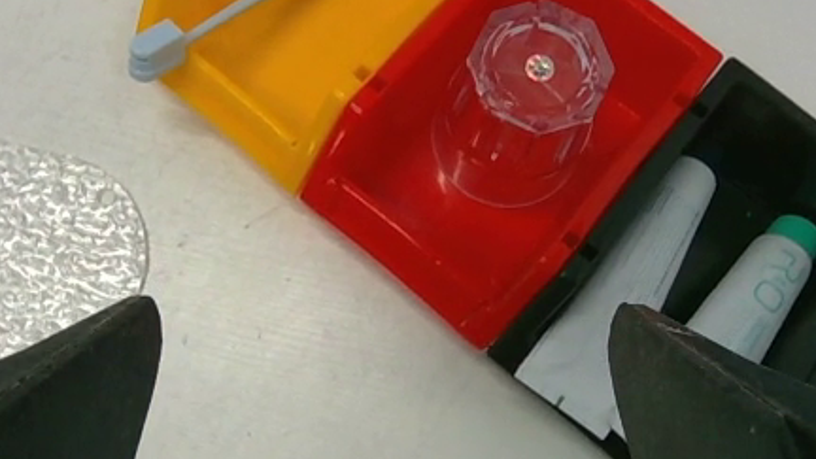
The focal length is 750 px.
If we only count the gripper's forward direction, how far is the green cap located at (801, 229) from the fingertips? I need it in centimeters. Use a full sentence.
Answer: In the pointing direction, the distance still to close between the jaws and the green cap located at (801, 229) is 16.4 cm.
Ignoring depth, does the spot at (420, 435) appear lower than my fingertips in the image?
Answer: Yes.
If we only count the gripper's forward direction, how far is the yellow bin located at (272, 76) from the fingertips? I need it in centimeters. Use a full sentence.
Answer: In the pointing direction, the distance still to close between the jaws and the yellow bin located at (272, 76) is 25.8 cm.
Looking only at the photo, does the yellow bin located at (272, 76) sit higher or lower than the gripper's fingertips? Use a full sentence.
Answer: In the photo, the yellow bin located at (272, 76) appears higher than the gripper's fingertips.
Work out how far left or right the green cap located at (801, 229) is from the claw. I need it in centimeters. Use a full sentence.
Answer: Compared with the fingertips, the green cap located at (801, 229) sits off to the side by 21.4 cm right.
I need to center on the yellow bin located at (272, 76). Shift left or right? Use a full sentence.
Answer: With respect to the fingers, the yellow bin located at (272, 76) is located on the left.
